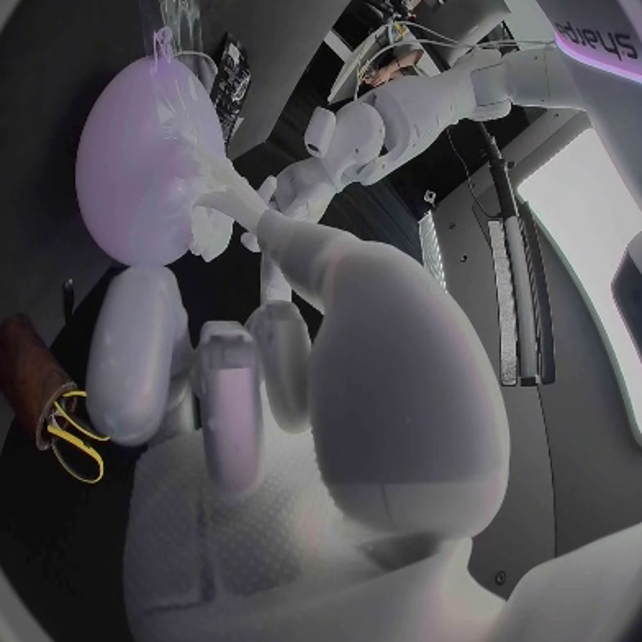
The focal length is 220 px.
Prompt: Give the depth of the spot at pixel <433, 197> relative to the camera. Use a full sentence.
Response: In camera coordinates, the spot at pixel <433, 197> has a depth of 2.43 m.

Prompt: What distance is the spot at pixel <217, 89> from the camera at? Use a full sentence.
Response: The camera sees the spot at pixel <217, 89> at a depth of 0.23 m.

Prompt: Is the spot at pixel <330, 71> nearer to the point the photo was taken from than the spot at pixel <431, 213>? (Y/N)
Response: Y.

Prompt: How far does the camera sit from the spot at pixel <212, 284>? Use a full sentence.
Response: From the look of it, the spot at pixel <212, 284> is 0.71 m from the camera.

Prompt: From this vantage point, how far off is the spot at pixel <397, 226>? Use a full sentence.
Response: Along the camera's viewing axis, the spot at pixel <397, 226> is 2.05 m out.

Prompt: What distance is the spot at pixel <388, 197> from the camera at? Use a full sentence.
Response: The camera depth at the spot at pixel <388, 197> is 2.20 m.

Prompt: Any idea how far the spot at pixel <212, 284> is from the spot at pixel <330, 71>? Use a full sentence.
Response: Between the spot at pixel <212, 284> and the spot at pixel <330, 71>, the distance is 2.43 m.

